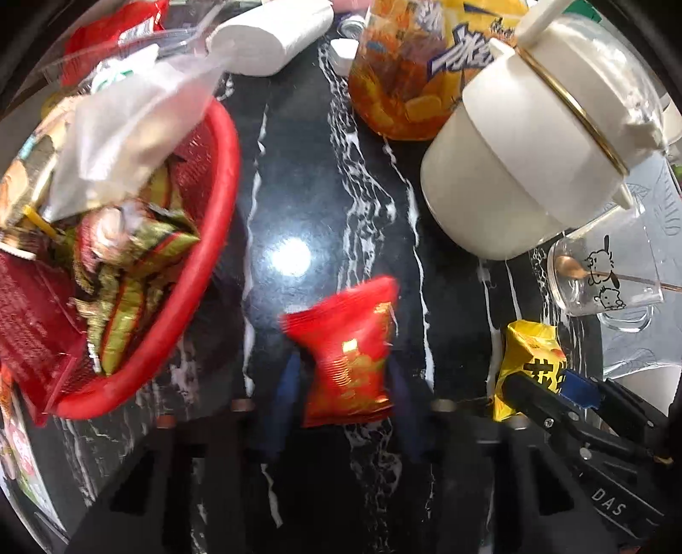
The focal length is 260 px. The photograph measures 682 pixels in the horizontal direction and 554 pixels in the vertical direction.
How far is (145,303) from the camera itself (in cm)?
8.9

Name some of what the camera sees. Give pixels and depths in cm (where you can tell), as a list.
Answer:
- red snack packet (348, 356): 9.9 cm
- white roll (273, 38)
- red basket (212, 222): 7.7 cm
- orange drink bottle (400, 81): 11.8 cm

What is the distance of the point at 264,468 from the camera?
112 mm

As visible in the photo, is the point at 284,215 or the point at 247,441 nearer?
the point at 247,441

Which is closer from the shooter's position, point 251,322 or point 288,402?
point 288,402

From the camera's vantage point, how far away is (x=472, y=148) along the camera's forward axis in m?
0.099

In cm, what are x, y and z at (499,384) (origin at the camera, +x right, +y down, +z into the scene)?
(9.2, 5.5, 12.3)

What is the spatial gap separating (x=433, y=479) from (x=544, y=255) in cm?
20.5

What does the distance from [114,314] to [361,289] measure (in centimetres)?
10.9

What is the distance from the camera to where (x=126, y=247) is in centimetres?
6.7

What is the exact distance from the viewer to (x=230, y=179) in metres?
0.082

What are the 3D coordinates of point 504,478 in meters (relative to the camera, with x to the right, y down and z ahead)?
(0.043, 0.050, 0.045)

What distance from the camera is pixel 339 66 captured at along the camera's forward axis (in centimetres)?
17.8

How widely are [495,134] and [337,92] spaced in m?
0.160

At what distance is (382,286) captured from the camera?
0.364 feet

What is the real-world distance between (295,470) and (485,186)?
0.174m

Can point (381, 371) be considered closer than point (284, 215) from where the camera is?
Yes

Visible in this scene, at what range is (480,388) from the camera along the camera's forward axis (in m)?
0.144
